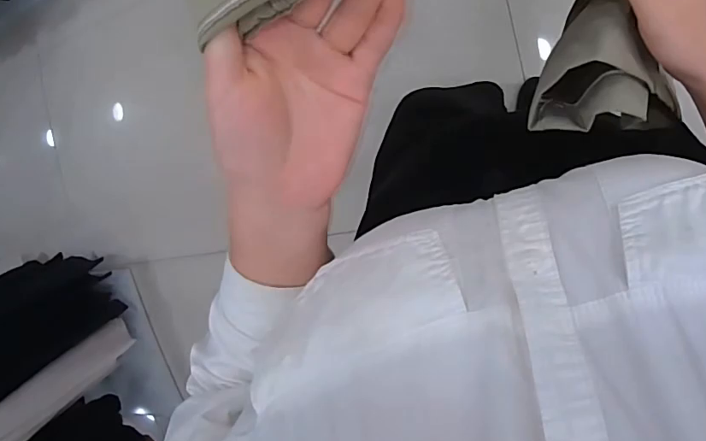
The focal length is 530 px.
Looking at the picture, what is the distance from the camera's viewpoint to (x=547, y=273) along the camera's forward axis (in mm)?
198

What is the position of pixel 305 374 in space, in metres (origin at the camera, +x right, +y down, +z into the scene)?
(-0.021, 0.062, 0.207)

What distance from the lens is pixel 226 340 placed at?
0.330 metres

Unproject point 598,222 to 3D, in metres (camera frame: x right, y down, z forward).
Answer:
(0.097, 0.003, 0.193)

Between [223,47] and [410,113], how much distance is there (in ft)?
1.892

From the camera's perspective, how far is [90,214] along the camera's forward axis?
2035mm

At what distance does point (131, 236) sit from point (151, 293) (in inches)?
8.69

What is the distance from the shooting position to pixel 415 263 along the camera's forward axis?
20.1 centimetres

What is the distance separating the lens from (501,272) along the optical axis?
7.84 inches

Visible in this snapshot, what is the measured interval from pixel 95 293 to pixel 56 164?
28.17 inches

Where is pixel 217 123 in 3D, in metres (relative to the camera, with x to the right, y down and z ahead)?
(-0.062, -0.042, 0.228)

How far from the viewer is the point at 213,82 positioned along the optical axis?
0.221 meters

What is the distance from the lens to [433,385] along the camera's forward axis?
17.9cm

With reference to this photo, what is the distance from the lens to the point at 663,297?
160 mm

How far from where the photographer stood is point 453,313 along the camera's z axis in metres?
0.192

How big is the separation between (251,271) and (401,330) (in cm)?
12.2
